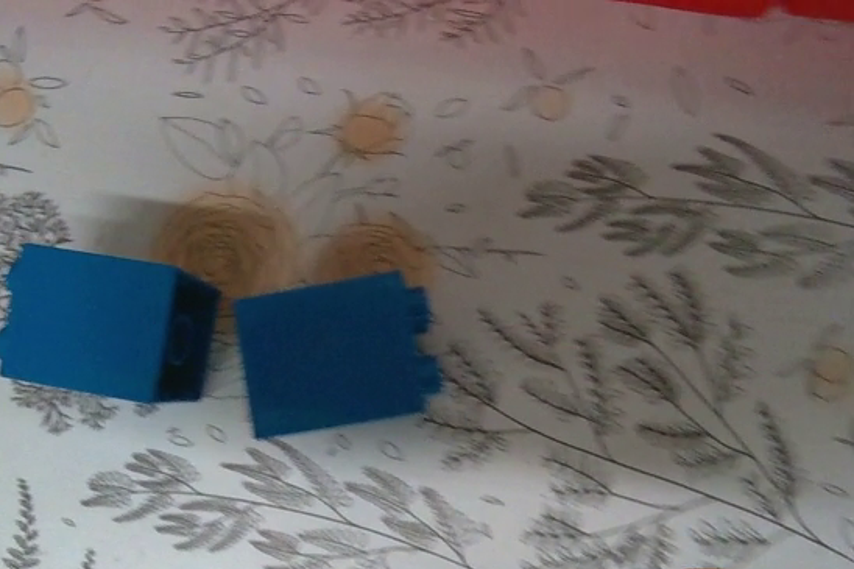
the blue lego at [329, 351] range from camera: 5 in.
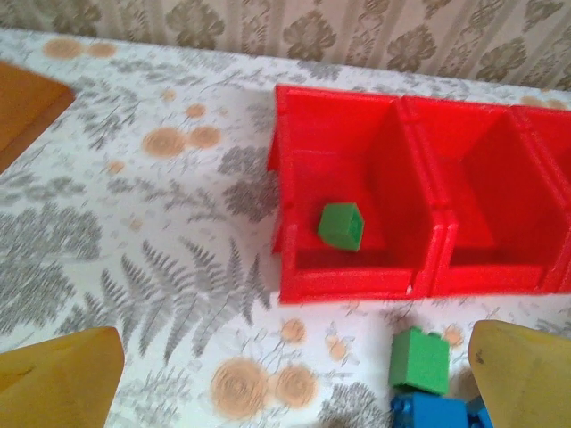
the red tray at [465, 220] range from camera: 14 in.
